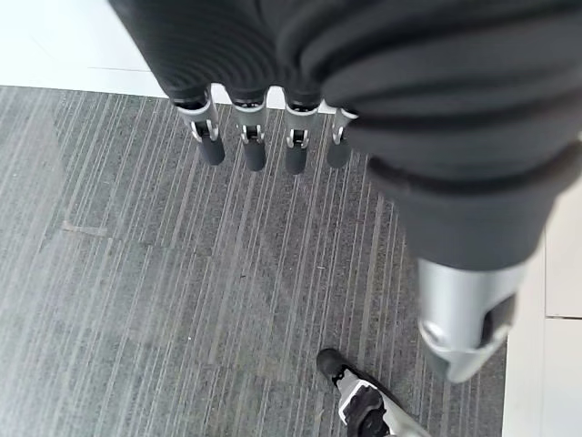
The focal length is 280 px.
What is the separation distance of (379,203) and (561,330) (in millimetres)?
385

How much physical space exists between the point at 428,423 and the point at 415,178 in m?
0.669

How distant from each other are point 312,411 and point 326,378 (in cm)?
7.0

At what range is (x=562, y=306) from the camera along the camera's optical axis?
440mm

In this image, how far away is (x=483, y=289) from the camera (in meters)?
0.068

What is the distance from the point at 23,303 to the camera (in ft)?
2.305

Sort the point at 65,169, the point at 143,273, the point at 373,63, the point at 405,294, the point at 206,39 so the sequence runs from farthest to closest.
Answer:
the point at 65,169 → the point at 143,273 → the point at 405,294 → the point at 206,39 → the point at 373,63

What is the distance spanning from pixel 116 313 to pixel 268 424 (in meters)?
0.432

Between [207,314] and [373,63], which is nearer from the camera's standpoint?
[373,63]

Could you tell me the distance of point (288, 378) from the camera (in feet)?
1.964

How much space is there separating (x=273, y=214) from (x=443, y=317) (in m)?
0.623

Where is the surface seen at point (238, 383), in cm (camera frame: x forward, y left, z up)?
(60.7, 12.9, -31.9)

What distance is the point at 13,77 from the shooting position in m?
0.868

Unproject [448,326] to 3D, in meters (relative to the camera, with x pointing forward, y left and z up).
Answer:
(0.082, -0.043, -0.026)

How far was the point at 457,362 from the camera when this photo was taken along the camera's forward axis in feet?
0.305

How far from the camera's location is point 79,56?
0.735 meters

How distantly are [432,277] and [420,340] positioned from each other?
0.598 m

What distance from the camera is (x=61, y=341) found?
669mm

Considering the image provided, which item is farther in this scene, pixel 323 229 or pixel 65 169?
pixel 65 169

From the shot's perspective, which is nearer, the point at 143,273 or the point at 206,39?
the point at 206,39

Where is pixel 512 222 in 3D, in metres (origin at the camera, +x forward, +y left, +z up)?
(0.053, -0.040, 0.002)

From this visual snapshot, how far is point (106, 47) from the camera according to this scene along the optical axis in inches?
27.01

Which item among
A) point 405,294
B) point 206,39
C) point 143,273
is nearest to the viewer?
point 206,39
